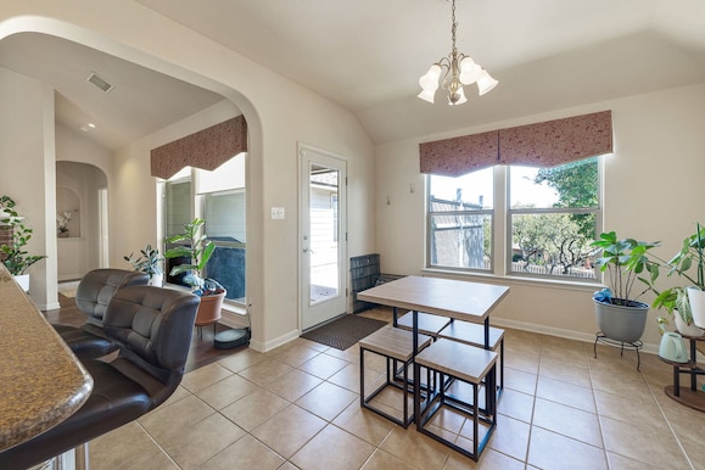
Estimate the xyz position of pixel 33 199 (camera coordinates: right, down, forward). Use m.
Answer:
(-4.36, -0.50, 4.16)

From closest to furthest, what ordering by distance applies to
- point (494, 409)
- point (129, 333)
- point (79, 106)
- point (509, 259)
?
point (129, 333), point (494, 409), point (509, 259), point (79, 106)

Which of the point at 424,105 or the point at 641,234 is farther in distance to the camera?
the point at 424,105

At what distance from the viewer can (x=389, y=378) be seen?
2290mm

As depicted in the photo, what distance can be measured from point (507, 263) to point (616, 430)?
1969 millimetres

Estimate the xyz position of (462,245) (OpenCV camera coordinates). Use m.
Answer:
(1.44, 0.13, 3.91)

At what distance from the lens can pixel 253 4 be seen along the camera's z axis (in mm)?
2061

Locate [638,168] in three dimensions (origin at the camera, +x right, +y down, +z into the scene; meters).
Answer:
(2.74, -0.64, 2.81)

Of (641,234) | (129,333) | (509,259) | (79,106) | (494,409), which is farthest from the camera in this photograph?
(79,106)

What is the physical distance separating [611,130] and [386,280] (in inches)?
118

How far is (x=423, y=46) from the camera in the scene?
2.53 meters

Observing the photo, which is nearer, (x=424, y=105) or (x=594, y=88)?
(x=594, y=88)

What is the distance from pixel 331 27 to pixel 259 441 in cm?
288

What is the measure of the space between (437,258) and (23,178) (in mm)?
5717

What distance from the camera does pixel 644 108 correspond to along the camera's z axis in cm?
276

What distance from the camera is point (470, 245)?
384 cm

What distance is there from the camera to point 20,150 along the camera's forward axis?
406 centimetres

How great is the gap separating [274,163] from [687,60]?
3.65 m

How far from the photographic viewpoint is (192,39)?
2334 mm

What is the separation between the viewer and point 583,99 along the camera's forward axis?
2969mm

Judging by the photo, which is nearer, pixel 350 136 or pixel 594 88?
pixel 594 88

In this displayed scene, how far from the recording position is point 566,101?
3.04 metres

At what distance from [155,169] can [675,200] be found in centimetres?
628
